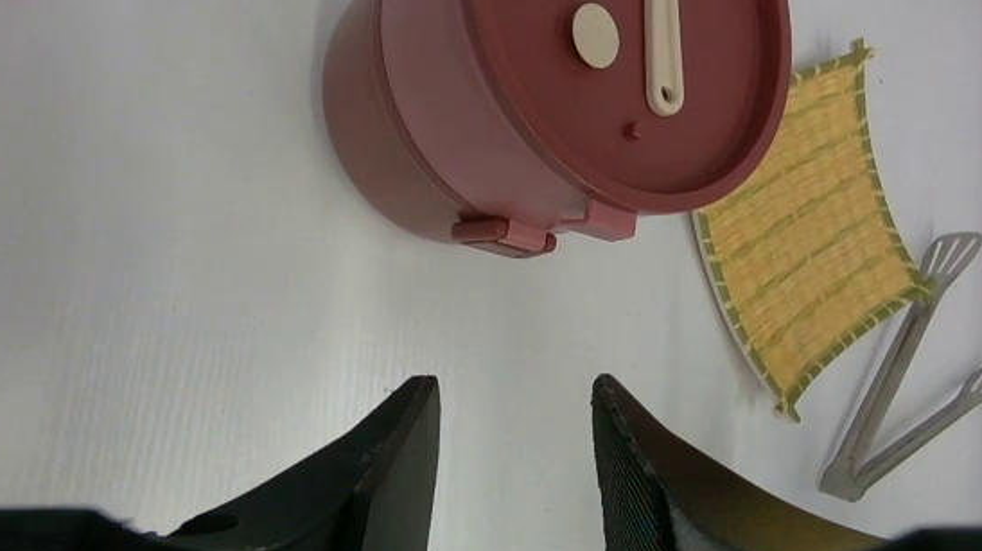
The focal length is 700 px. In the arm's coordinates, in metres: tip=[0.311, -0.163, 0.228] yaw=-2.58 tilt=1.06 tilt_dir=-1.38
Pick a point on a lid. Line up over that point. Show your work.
Lid: at (659, 130)
Where the gripper would land: (272, 373)
Error right in the image ≈ 0.094 m
Error up in the image ≈ 0.088 m
Image right, in the arm's axes = (cos(yaw), sin(yaw)) = (cos(-2.58), sin(-2.58)) = (-0.846, -0.533)
Image up, in the arm's axes = (-sin(yaw), cos(yaw)) = (0.533, -0.846)
Move = error right × image right + error up × image up = 0.094 × (-0.846, -0.533) + 0.088 × (0.533, -0.846) = (-0.033, -0.125) m
Target = tip + move = (0.311, -0.163) + (-0.033, -0.125) = (0.278, -0.288) m
Length of the move = √((-0.033)² + (-0.125)²) = 0.129 m
Lined up to begin with (within 0.02 m)? 0.129 ≥ 0.02, so no
